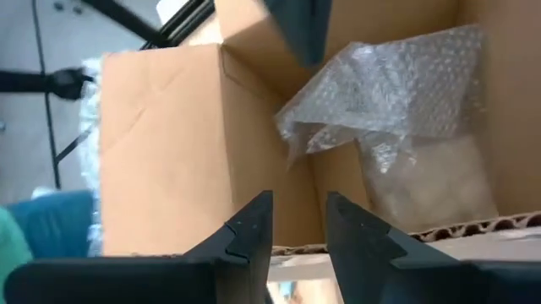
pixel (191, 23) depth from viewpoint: 0.72 metres
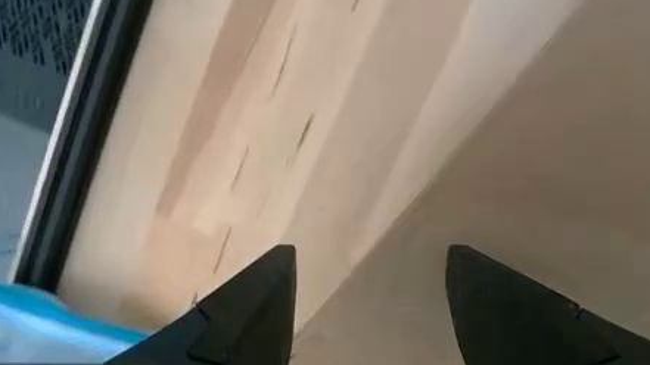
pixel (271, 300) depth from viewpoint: 0.08 metres
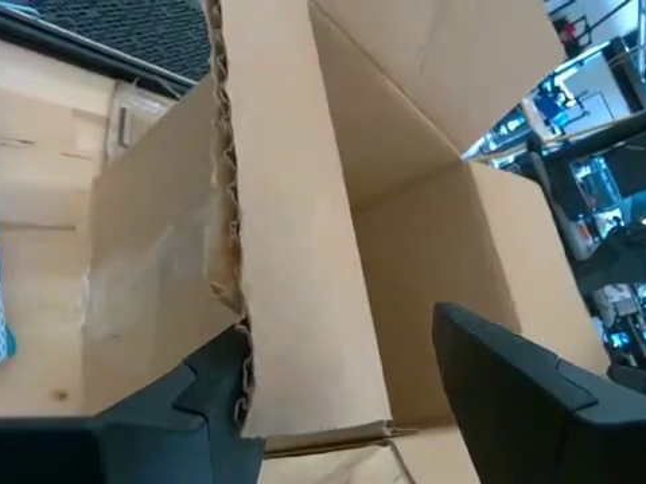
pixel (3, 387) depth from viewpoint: 0.31 metres
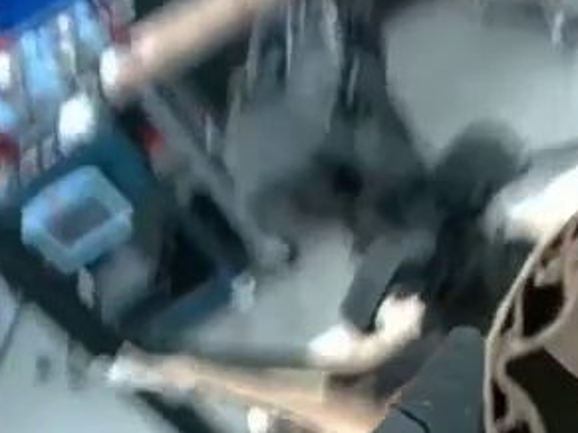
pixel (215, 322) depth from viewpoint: 2.76 metres
